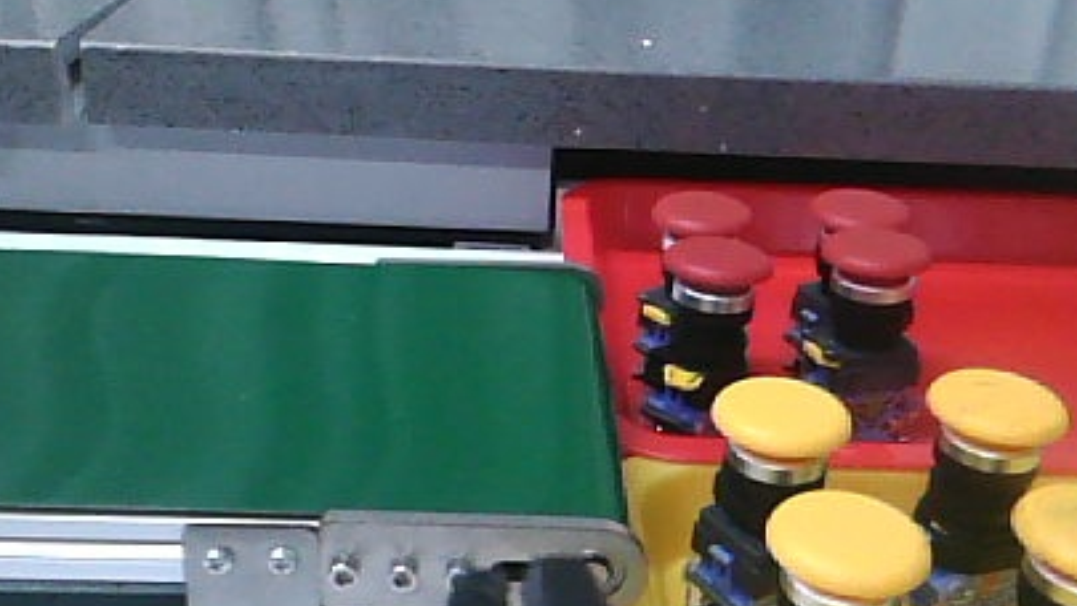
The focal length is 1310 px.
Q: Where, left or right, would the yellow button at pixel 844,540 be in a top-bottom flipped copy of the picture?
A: right
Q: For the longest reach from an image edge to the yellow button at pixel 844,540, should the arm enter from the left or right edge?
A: left
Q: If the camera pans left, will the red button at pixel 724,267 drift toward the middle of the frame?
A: no
